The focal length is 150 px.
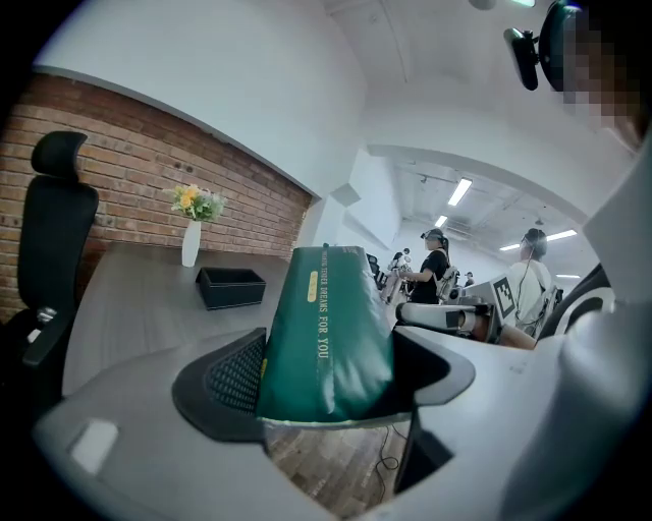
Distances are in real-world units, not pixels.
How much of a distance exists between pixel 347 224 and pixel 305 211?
1072mm

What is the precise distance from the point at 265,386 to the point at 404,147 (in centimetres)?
170.3

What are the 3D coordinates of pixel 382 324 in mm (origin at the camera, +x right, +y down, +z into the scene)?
(38, 46, 98)

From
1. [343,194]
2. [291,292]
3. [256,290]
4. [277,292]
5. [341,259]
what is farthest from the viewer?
[343,194]

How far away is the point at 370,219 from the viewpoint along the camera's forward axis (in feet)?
8.468

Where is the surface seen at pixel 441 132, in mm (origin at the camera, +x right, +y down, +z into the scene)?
(1035, -1140, 964)

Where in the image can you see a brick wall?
(154, 184)

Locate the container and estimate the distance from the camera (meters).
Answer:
[231, 288], 0.412 meters

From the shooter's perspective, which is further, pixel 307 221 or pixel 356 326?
pixel 307 221

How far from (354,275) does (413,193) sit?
451.0 centimetres

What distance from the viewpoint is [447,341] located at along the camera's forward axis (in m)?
0.070

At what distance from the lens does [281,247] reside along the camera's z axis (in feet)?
4.475

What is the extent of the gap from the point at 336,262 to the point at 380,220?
3227mm

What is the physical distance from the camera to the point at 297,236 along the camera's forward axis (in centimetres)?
149.7

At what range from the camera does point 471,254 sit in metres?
4.085

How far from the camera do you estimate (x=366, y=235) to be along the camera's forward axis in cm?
307.3

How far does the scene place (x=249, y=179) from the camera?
893mm

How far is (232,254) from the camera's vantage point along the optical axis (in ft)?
3.056

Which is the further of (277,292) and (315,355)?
(277,292)
